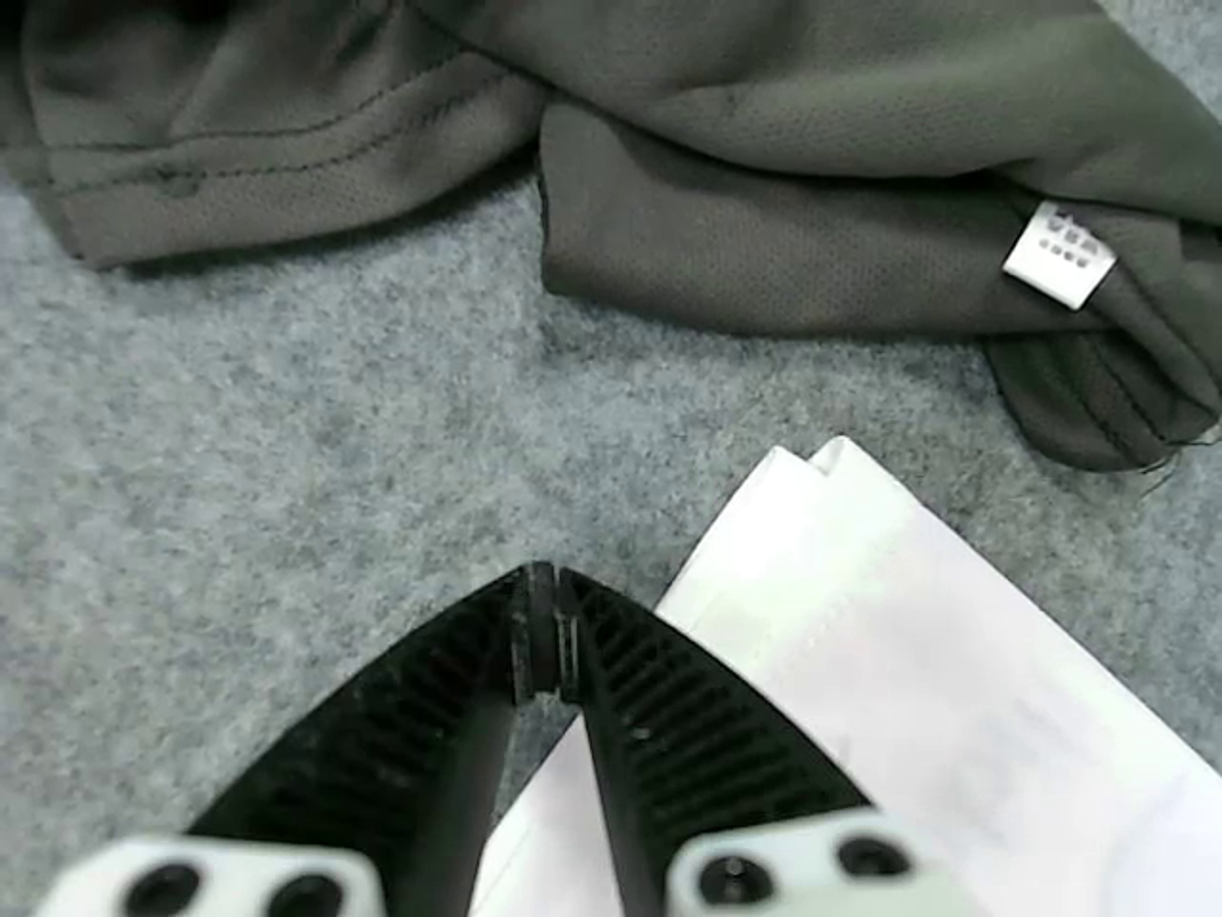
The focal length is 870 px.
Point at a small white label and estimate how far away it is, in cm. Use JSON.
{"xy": [1060, 255], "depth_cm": 14.0}
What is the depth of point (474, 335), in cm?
15.1
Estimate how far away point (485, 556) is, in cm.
15.0
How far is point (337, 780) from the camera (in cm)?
8.8
